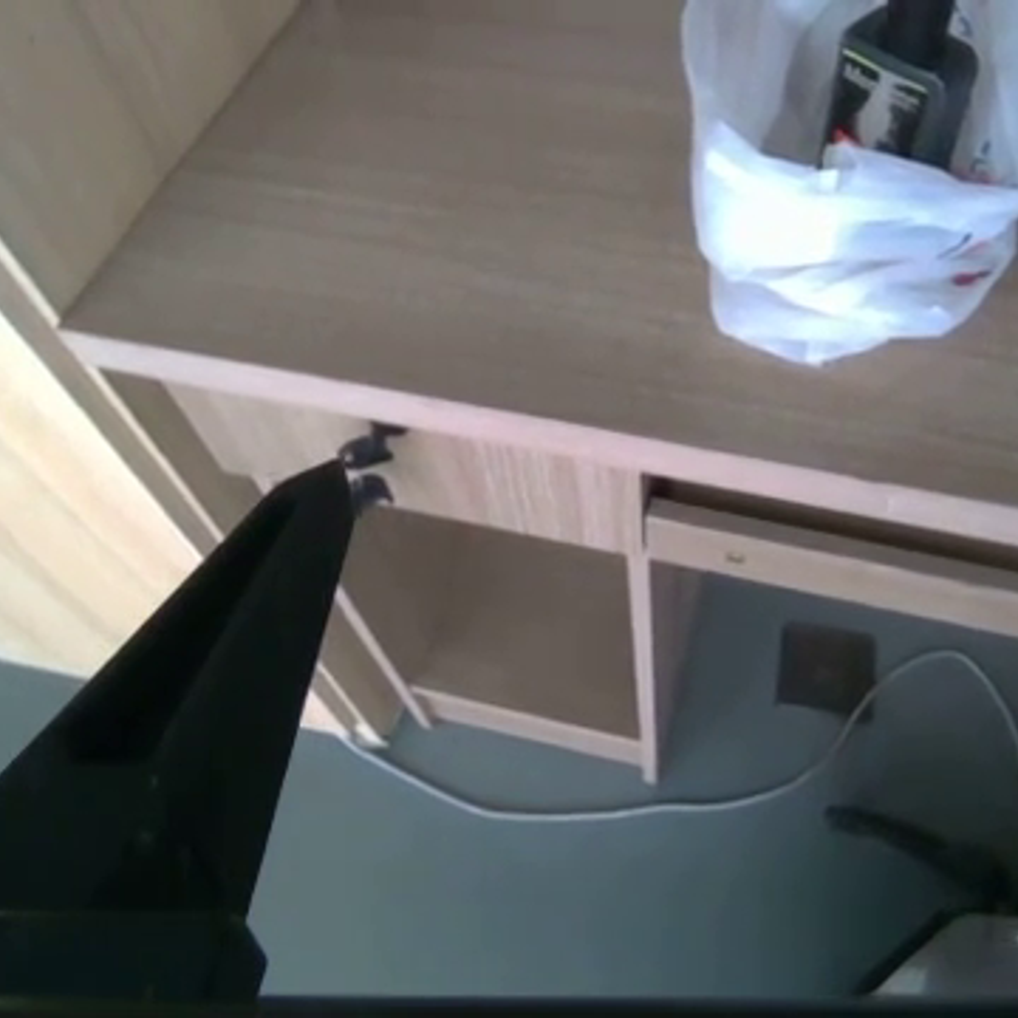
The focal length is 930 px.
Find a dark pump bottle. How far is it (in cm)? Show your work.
Pixel: (909, 69)
Edge pixels: (841, 64), (972, 89)
Apparent size = √((972 - 841)² + (89 - 64)²) = 133 px
Physical size ≈ 5.8 cm
Distance = focal length × physical size / apparent size = 930 × 5.8 / 133 = 40.6 cm
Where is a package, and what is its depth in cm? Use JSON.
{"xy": [858, 241], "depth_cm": 38.8}
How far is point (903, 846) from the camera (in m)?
0.92
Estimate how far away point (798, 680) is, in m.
1.01
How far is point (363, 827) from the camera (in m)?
0.96
